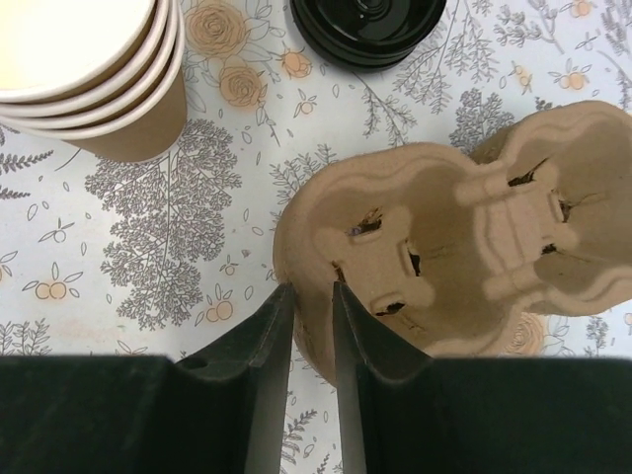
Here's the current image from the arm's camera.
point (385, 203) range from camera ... 18 centimeters
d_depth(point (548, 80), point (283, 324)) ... 18 centimeters
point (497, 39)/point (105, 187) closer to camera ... point (105, 187)
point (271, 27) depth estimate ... 25 centimeters
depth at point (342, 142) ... 26 centimeters
